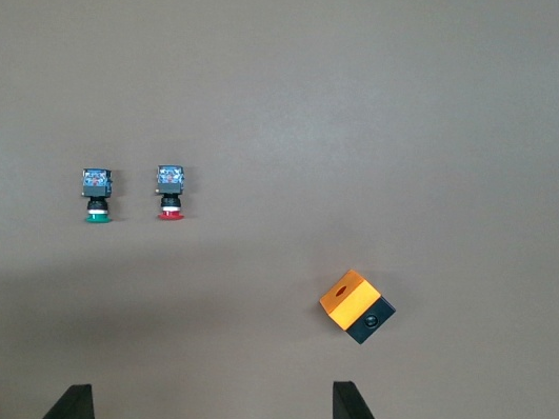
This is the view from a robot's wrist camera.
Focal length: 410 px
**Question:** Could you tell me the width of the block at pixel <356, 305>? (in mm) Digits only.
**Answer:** 89

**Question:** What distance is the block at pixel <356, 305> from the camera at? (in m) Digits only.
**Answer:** 0.569

